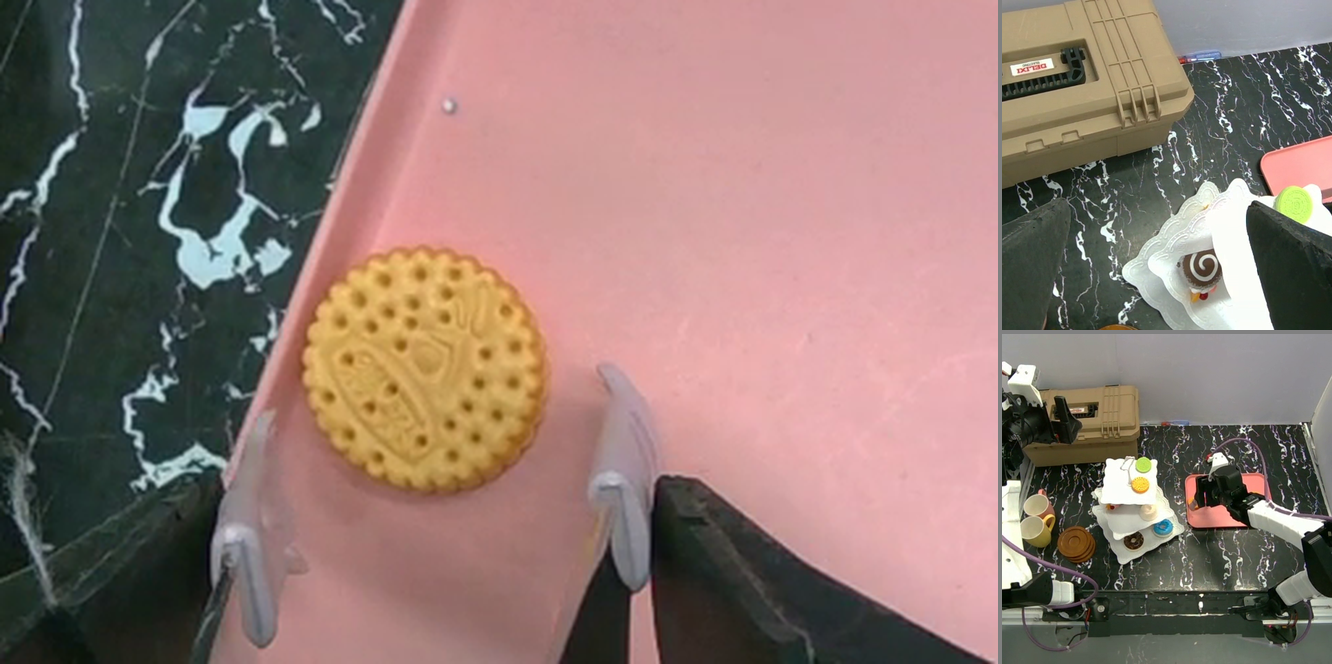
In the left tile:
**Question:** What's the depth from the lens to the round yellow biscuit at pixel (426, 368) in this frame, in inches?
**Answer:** Around 8.8 in.

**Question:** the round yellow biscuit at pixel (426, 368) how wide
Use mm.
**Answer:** My estimate is 48 mm.

